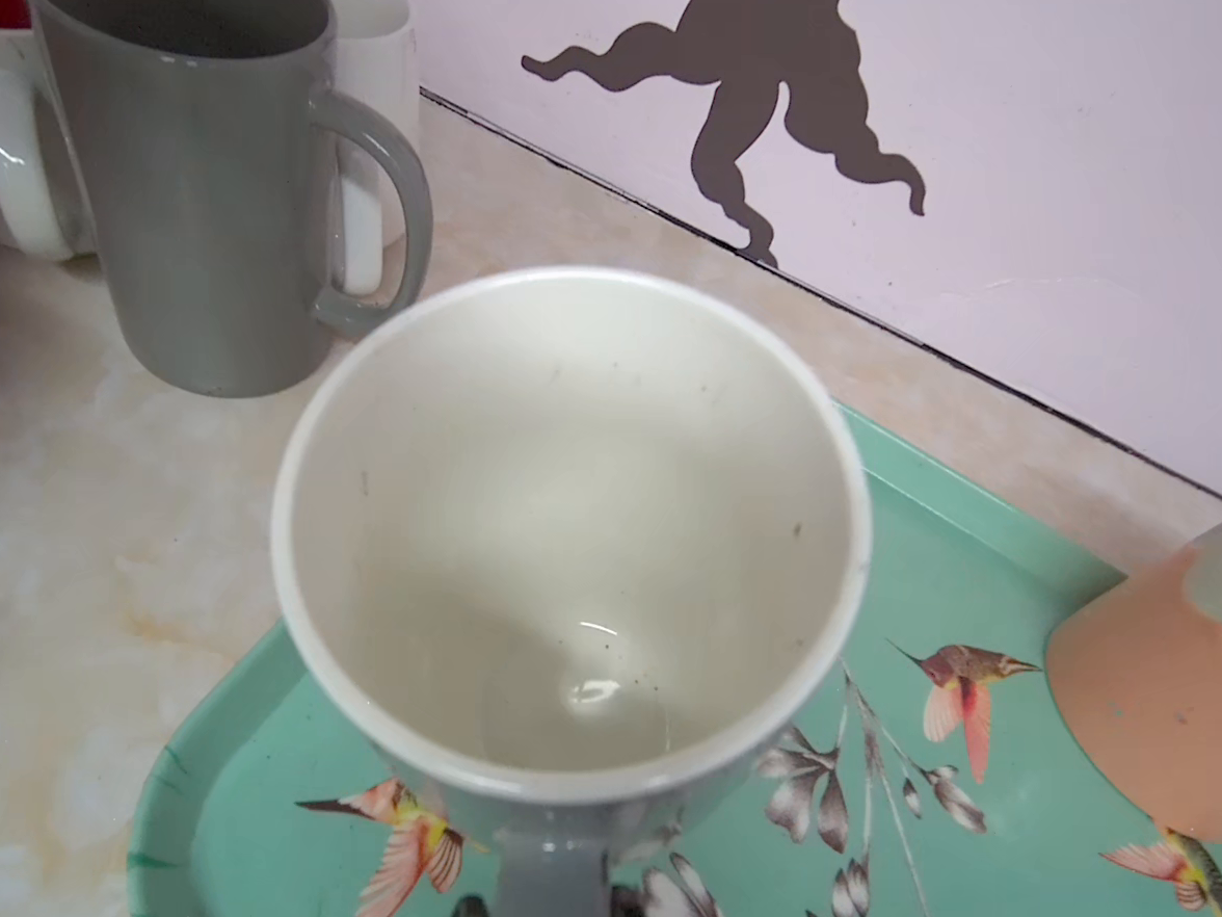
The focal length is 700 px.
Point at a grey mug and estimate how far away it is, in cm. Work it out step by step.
Pixel: (183, 30)
Opposite edges: (82, 187), (362, 104)
Span in the image = √((362 − 82)² + (187 − 104)²) = 292 px
Actual span ≈ 8.8 cm
Depth = focal length × actual span / span in the image = 700 × 8.8 / 292 = 21.1 cm
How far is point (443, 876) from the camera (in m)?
0.192
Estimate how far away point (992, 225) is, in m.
0.405
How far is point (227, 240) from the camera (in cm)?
21.8
